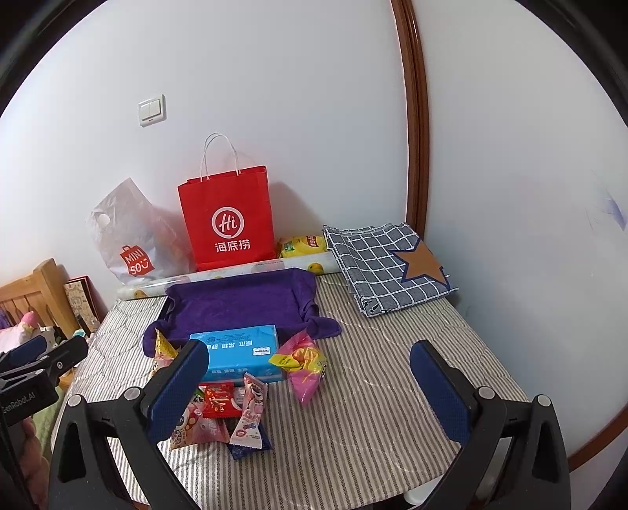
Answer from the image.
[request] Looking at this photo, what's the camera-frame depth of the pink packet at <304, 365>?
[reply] 32.2cm
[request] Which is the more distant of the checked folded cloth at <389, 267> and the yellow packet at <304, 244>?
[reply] The yellow packet
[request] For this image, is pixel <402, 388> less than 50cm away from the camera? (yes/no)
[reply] Yes
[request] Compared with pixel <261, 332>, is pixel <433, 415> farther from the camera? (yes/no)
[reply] No
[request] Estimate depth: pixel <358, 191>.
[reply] 72.0cm
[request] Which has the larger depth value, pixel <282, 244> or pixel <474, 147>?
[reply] Pixel <282, 244>
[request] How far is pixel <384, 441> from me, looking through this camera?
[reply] 25.8cm
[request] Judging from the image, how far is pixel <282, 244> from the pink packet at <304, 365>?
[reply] 42.8cm
